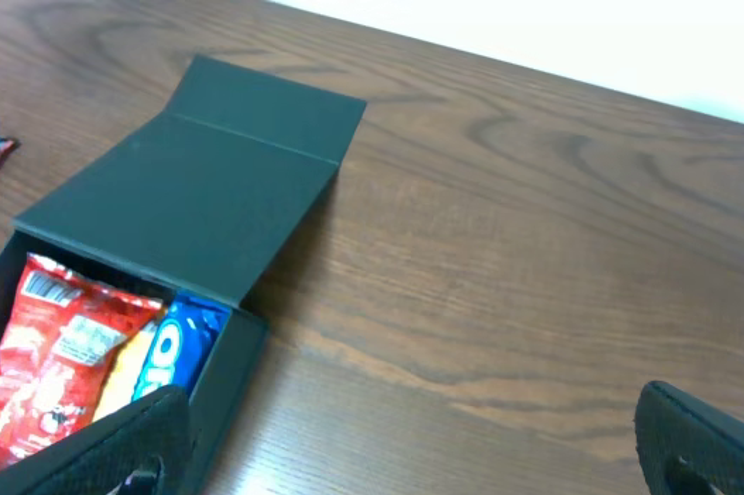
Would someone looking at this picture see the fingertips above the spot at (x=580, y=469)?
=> Yes.
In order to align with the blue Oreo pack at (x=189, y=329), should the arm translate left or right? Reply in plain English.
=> Looks like left.
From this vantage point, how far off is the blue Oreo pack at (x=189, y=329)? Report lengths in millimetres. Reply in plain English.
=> Approximately 331 millimetres.
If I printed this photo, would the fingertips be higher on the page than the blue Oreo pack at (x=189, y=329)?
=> No.
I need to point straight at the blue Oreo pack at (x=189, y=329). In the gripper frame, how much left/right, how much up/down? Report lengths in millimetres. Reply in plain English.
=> Move 159 millimetres left and 118 millimetres down.
